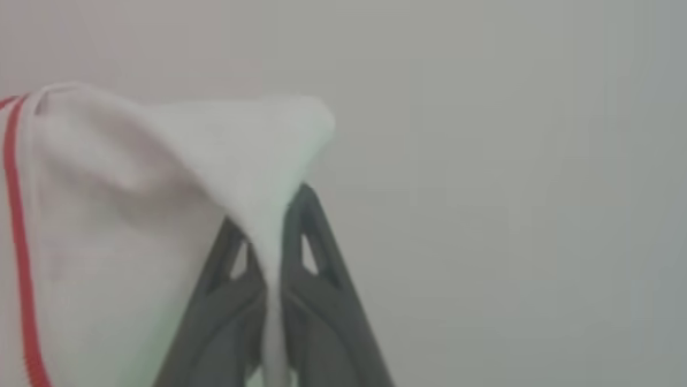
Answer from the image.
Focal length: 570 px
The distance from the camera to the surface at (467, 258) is 35 centimetres.
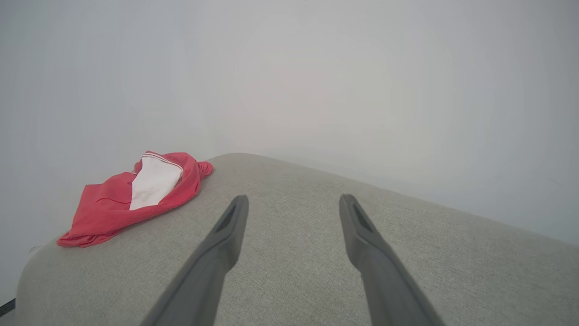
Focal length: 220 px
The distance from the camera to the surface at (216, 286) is 7 centimetres.
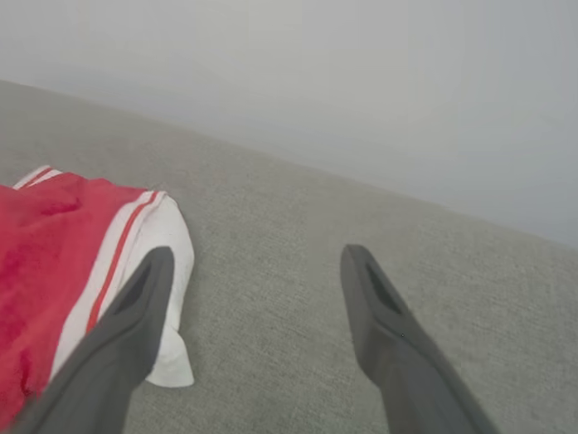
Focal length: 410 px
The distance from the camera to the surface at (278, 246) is 27 centimetres.
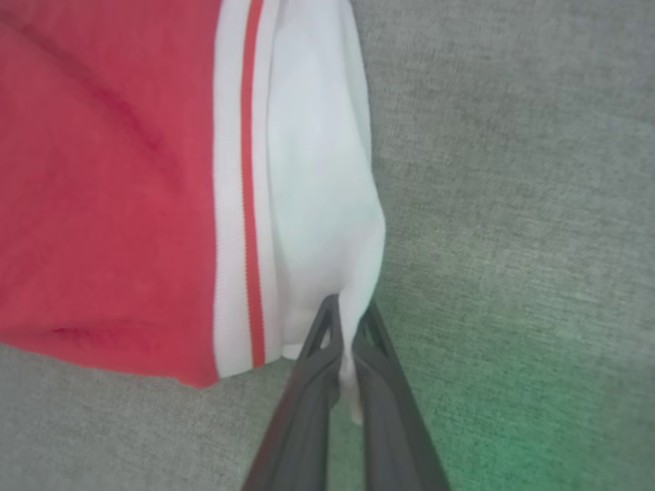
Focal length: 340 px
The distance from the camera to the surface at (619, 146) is 9 centimetres.
